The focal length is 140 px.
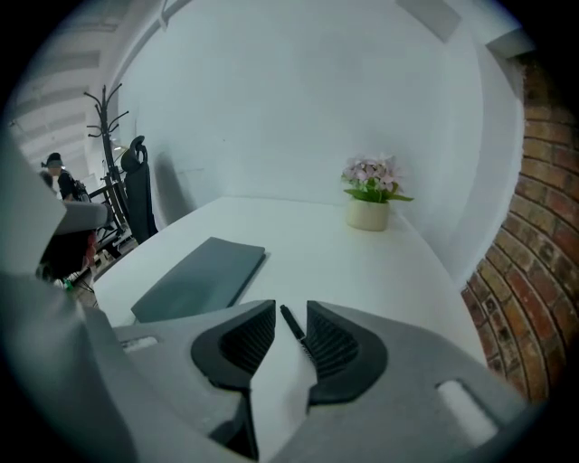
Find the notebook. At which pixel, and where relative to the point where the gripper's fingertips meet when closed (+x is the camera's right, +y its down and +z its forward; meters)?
(204,276), offset (-0.149, 0.028, 0.111)

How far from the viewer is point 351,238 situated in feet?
1.06

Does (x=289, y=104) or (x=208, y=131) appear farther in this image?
(x=208, y=131)

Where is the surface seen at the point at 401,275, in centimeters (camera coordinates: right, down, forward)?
(21.4, 8.5, 21.5)

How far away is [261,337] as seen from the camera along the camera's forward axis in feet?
0.27

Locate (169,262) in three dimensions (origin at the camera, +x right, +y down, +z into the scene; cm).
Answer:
(-26.9, 7.0, 24.4)

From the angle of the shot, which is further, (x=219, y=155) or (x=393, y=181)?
(x=219, y=155)

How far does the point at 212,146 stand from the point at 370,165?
656 mm

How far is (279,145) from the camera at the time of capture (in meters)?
0.46

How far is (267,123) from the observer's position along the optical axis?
42.5cm

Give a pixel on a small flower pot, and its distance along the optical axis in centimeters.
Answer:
(371, 207), 32.3 centimeters

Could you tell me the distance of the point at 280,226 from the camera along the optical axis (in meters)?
0.37

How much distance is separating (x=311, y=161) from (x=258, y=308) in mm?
486

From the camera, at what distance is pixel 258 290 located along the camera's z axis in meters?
0.20

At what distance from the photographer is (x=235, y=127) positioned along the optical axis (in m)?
0.46

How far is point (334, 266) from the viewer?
0.811 feet

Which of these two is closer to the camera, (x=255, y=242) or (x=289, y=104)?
(x=255, y=242)

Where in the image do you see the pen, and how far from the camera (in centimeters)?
(296,330), 14.5 centimeters

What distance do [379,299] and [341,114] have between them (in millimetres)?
514

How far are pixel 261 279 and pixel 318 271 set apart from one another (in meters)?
0.10
